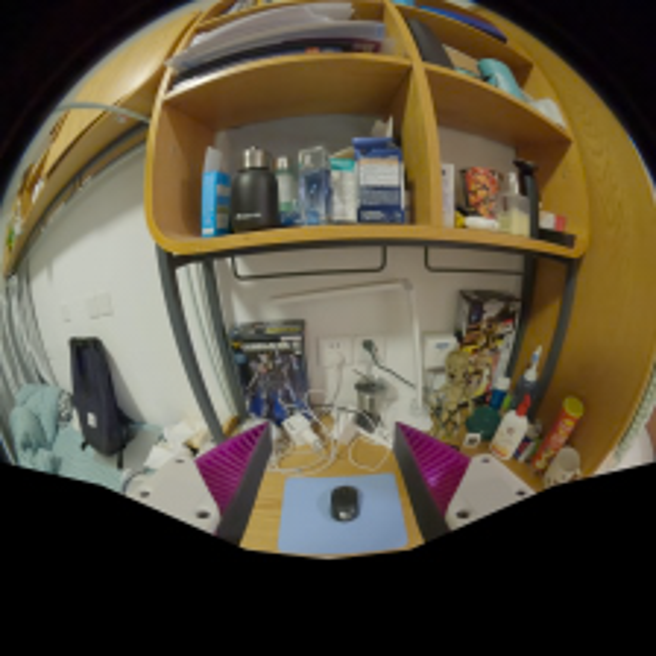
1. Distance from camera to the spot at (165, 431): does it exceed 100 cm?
No
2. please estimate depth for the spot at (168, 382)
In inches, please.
Approx. 30.5 in
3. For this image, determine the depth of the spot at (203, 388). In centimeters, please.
Approx. 50.1 cm
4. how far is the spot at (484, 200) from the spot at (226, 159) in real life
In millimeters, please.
Approx. 580 mm
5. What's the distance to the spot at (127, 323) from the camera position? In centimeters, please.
Approx. 68.4 cm
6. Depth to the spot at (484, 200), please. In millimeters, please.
Approx. 401 mm
